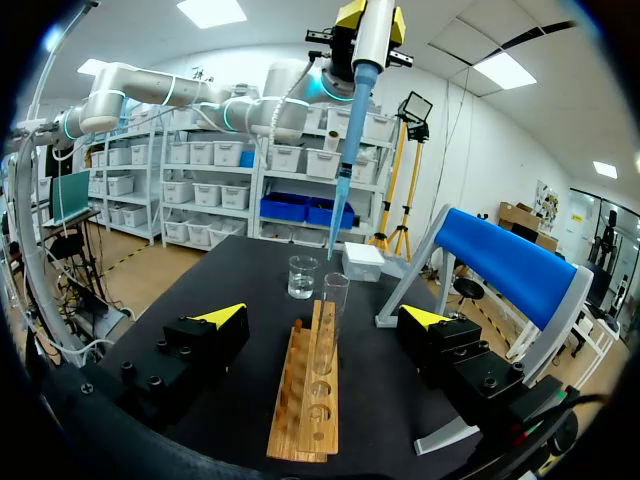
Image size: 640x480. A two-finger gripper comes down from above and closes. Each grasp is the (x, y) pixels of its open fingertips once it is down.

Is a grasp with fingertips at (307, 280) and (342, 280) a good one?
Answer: No

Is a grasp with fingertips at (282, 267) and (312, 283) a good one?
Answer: Yes

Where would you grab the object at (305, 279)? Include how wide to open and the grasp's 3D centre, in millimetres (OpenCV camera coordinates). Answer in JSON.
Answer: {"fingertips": [[284, 270], [320, 274]], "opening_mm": 84, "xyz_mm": [-50, 86, 472]}

